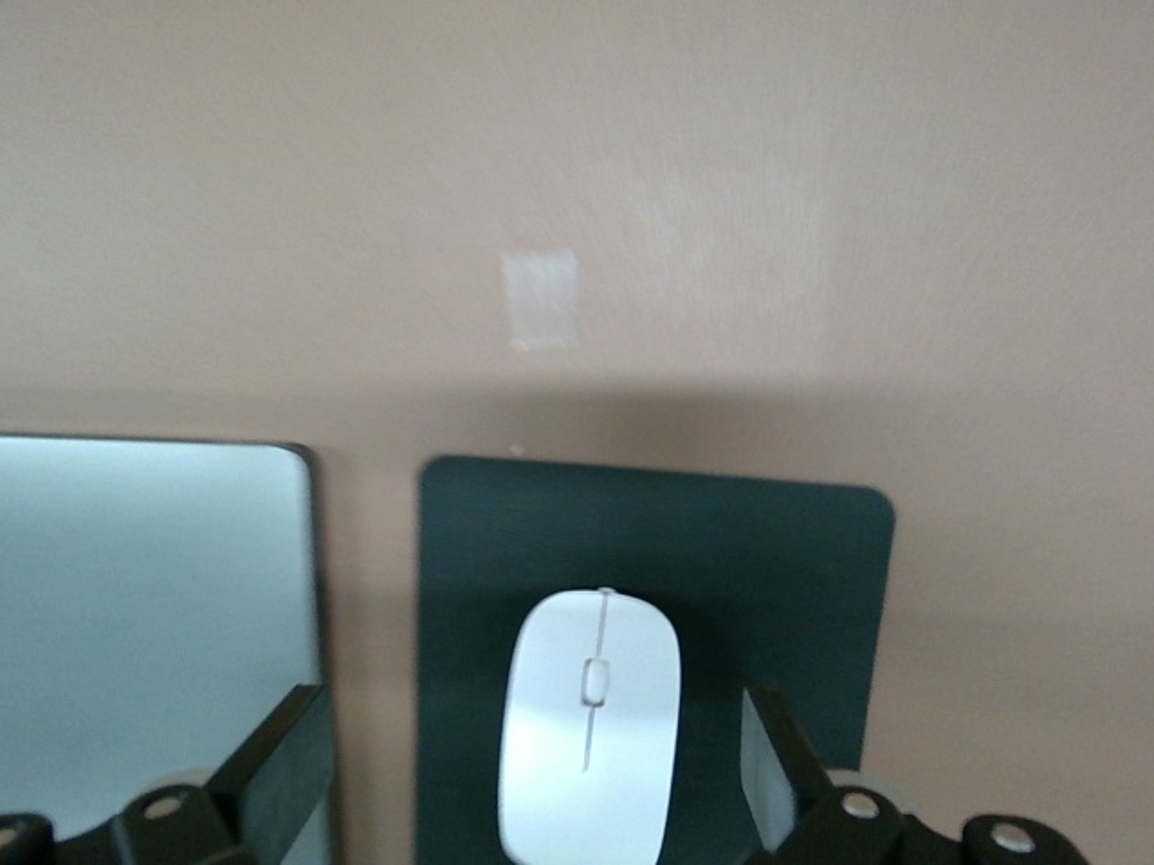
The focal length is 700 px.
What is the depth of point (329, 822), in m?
0.265
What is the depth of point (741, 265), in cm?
22.5
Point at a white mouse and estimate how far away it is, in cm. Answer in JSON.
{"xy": [595, 676], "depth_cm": 24.0}
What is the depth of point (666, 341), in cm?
23.2
